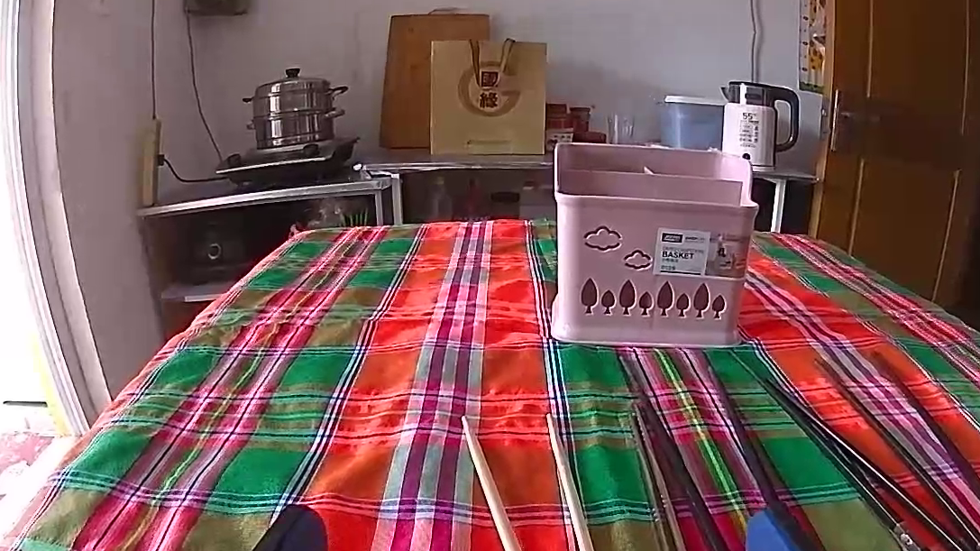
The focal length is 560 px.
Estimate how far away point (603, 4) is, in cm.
149.6
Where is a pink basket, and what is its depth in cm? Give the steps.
Position in the image: (653, 238)
Endpoints: (558, 243), (749, 248)
Size in pixels = √((749 - 558)² + (248 - 243)²) = 191 px
Actual size ≈ 13.8 cm
Distance from the camera = focal length · actual size / size in pixels = 560 · 13.8 / 191 = 40.5 cm
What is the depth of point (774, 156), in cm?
139.6
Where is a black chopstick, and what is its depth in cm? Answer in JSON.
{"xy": [658, 437], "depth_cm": 30.0}
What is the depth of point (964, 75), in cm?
126.2
